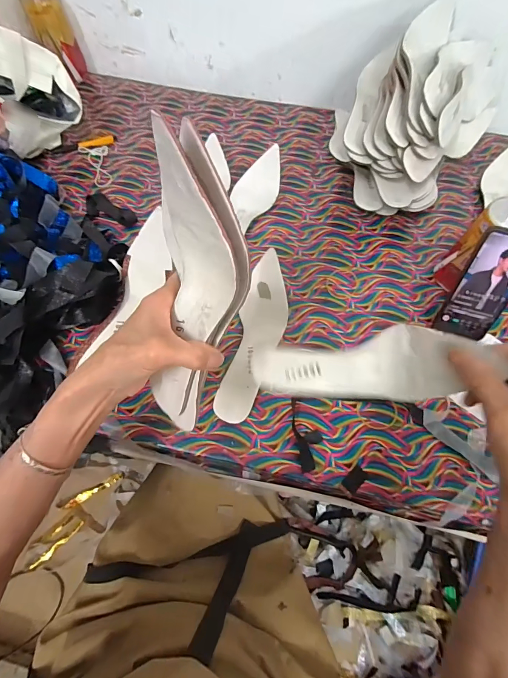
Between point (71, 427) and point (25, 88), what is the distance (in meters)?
0.687

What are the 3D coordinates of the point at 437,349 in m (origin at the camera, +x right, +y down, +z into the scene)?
(0.164, 0.009, 0.306)

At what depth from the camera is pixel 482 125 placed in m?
0.601

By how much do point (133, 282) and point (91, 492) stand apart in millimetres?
864

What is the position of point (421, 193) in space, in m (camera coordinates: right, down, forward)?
(0.272, -0.236, 0.557)

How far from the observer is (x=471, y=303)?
1.630ft

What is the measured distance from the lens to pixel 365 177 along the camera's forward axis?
0.619 meters

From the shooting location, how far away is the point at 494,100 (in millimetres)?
604

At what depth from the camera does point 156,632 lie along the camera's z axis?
405 mm

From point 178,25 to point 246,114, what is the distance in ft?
0.681

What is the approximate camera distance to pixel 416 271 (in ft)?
1.921

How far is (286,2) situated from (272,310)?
0.639m

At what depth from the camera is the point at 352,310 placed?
1.798ft

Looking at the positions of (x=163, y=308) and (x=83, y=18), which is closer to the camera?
(x=163, y=308)

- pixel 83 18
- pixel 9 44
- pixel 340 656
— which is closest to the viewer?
pixel 9 44

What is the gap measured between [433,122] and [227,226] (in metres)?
0.418

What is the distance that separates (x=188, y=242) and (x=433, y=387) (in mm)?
258

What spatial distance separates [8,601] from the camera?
0.938 meters

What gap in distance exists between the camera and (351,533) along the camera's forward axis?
101.6 cm

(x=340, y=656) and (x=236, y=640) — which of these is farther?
(x=340, y=656)

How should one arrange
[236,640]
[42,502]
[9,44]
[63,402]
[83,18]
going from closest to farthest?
[63,402], [42,502], [236,640], [9,44], [83,18]

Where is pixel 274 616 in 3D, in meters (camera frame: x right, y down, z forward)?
(0.027, 0.375, 0.463)

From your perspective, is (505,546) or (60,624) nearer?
(505,546)
